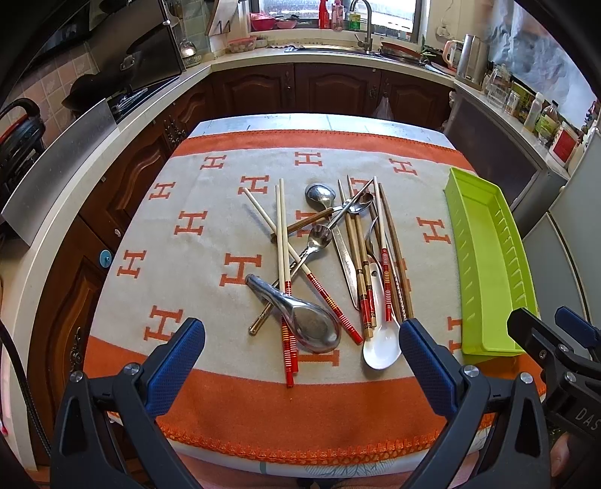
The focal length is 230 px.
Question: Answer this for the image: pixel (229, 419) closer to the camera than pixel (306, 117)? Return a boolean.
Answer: True

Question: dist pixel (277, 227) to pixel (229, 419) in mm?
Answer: About 214 mm.

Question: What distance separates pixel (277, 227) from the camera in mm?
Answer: About 267 mm.

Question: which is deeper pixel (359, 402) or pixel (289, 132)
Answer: Pixel (289, 132).

